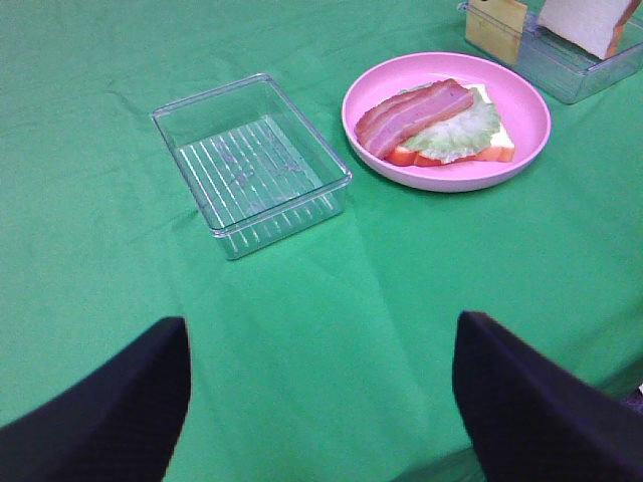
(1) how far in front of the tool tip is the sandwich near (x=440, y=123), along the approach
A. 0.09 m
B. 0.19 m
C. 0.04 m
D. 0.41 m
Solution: D
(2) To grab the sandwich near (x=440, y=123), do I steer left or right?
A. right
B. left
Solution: A
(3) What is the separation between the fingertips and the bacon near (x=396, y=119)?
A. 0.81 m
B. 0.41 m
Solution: B
